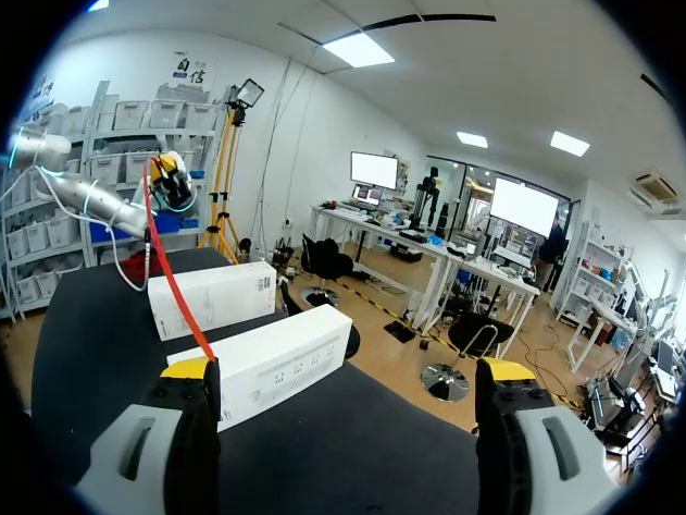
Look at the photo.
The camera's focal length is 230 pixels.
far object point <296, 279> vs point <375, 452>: Point <296, 279>
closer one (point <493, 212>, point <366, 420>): Point <366, 420>
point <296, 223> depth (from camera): 10.5 feet
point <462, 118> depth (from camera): 9.3 feet
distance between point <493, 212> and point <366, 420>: 6.6 feet
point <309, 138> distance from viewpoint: 9.2 feet
